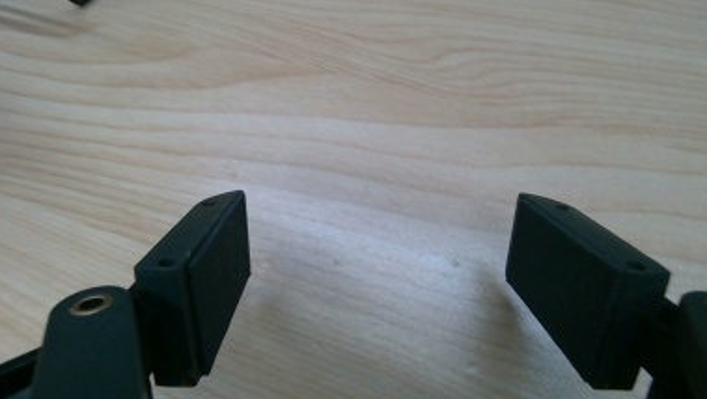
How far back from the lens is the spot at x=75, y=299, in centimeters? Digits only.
6.3

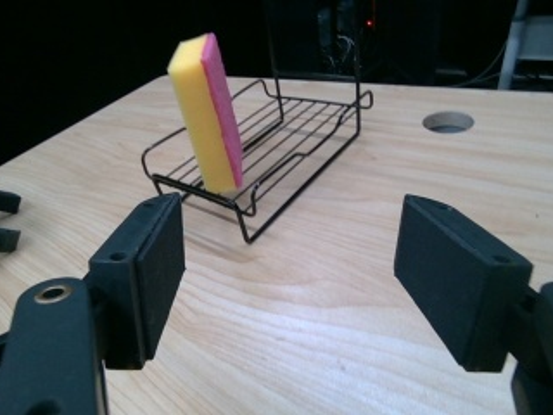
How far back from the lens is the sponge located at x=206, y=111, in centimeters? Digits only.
26.7

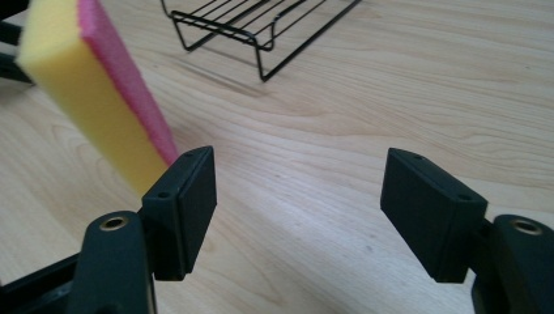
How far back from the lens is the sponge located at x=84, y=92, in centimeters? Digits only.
11.7

